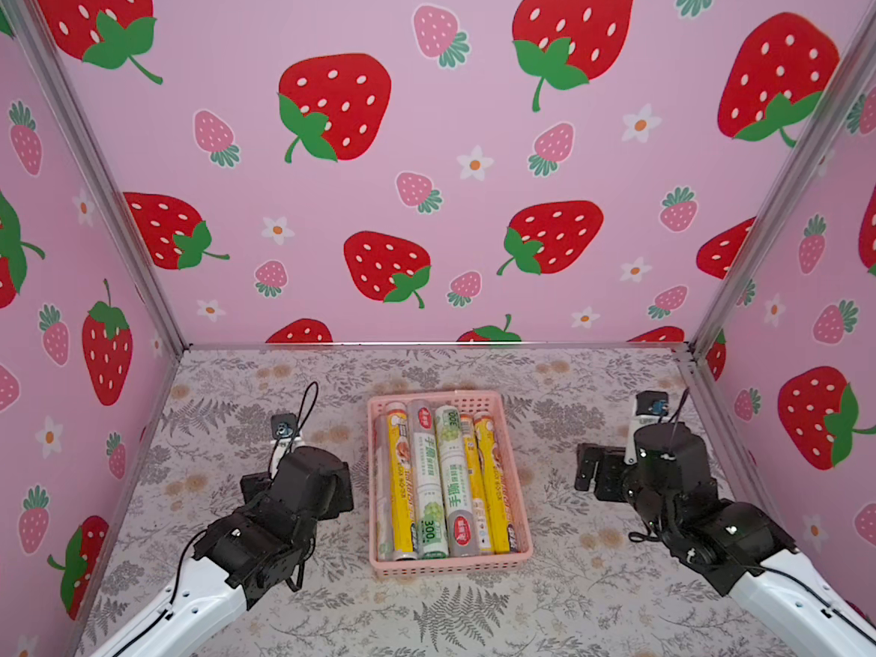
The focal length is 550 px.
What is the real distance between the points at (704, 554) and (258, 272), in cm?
94.3
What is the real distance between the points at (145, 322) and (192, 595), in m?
0.84
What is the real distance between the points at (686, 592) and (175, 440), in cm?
95.8
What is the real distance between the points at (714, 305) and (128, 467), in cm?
125.8
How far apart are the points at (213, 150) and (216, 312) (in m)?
0.36
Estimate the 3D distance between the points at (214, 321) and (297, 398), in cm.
27.1
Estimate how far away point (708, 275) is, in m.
1.14
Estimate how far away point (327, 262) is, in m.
1.11
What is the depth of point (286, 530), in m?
0.57
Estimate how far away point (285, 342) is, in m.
1.26
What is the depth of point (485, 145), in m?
0.94
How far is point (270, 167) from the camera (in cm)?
95.4
